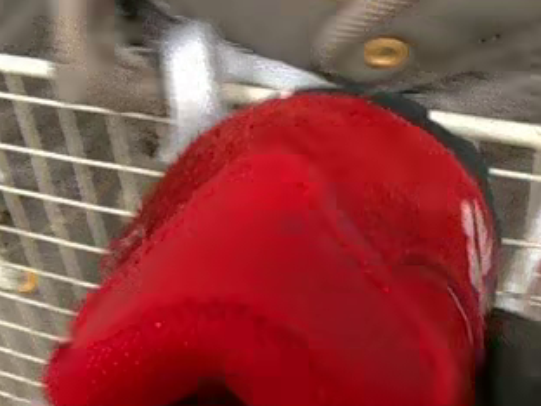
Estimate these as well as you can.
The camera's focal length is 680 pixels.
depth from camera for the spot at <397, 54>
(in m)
about 0.121 m
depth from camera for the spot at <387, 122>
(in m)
about 0.092 m
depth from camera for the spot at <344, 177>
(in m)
about 0.075 m
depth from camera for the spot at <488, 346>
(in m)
about 0.081 m
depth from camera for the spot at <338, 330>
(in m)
about 0.059 m
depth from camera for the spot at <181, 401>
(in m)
about 0.066 m
